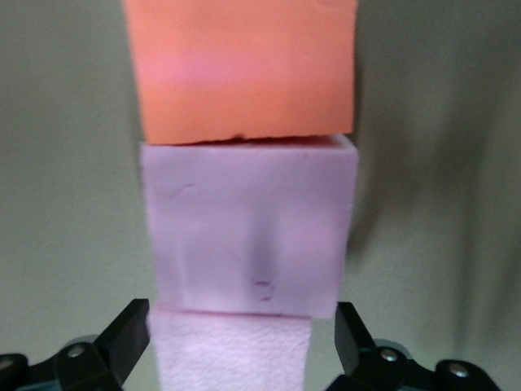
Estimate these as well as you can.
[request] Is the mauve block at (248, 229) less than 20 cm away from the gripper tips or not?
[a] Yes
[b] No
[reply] a
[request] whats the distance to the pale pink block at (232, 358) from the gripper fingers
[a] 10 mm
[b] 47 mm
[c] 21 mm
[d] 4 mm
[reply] b
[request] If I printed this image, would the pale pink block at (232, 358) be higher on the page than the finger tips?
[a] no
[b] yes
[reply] a
